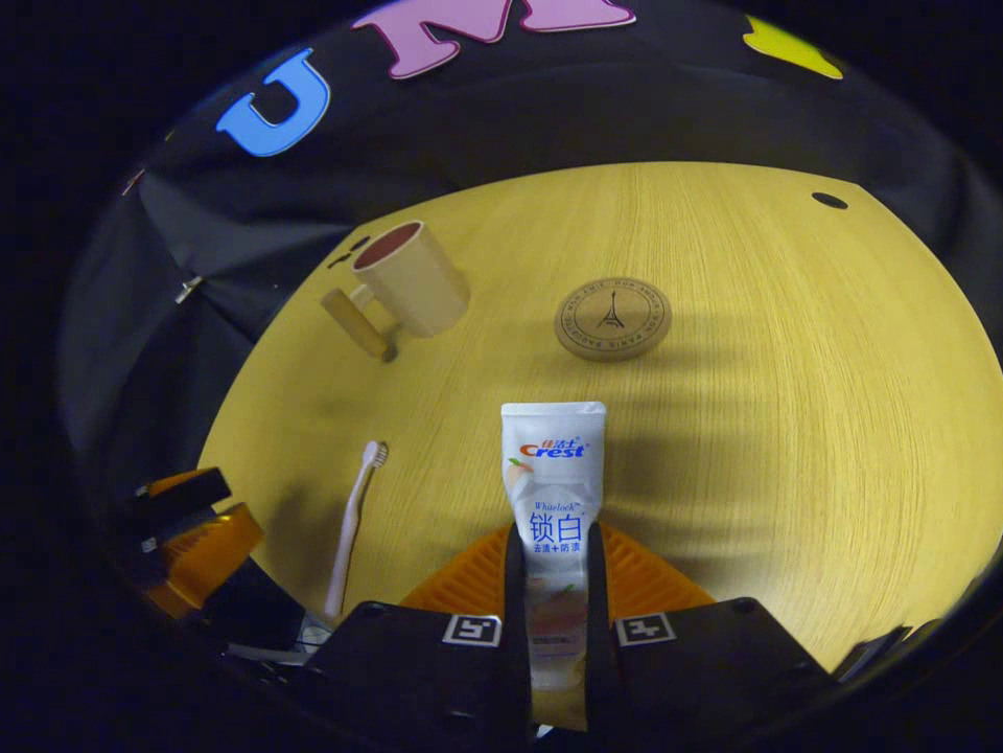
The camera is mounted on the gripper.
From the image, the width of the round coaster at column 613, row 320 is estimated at 9.7 cm.
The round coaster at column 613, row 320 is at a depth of 26.6 cm.
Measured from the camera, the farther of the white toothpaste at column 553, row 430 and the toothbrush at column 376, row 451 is the toothbrush.
